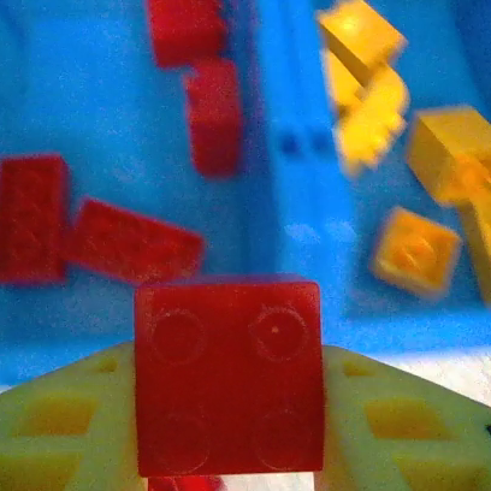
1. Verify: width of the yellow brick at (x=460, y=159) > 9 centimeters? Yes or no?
no
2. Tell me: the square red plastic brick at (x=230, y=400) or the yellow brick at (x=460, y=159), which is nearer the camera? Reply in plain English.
The square red plastic brick is nearer.
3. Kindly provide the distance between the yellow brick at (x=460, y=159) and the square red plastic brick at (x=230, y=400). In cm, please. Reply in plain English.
About 19.6 centimeters apart.
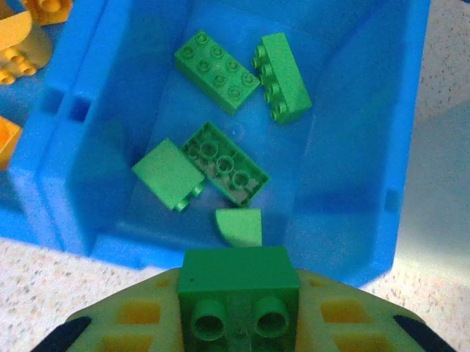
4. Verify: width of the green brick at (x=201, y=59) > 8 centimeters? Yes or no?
no
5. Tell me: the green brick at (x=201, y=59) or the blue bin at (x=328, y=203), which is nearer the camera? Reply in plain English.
The blue bin is nearer.
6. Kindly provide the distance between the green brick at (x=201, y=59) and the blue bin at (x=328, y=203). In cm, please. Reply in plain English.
About 14.1 centimeters apart.
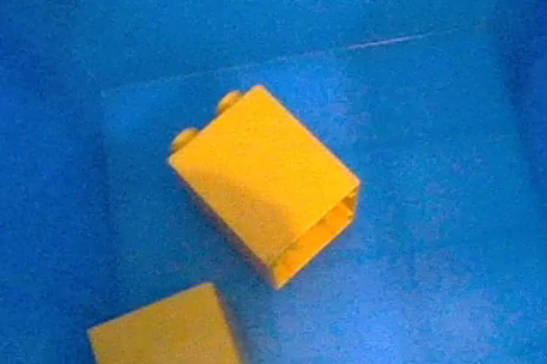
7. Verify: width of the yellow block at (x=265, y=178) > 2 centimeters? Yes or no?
yes
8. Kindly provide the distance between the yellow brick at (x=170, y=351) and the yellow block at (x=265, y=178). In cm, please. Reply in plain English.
About 4.8 centimeters apart.
